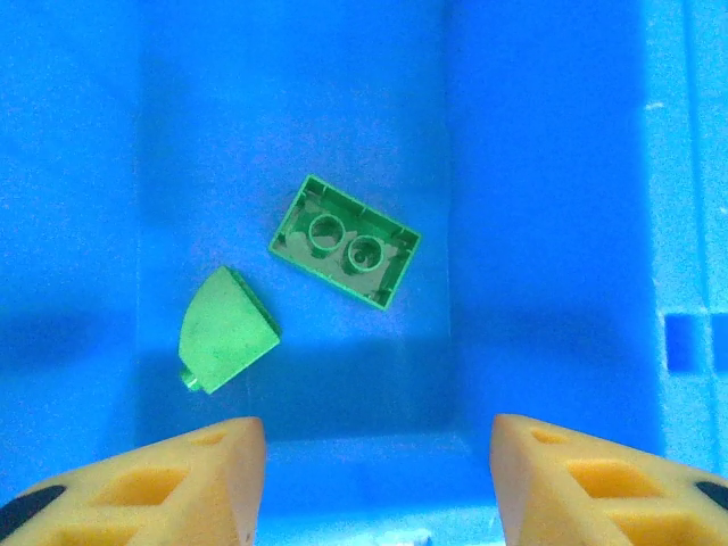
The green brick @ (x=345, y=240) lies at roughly 170 mm from the camera.
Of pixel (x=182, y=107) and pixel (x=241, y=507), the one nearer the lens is pixel (x=241, y=507).
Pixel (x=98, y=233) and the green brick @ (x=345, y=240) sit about 82 mm from each other.
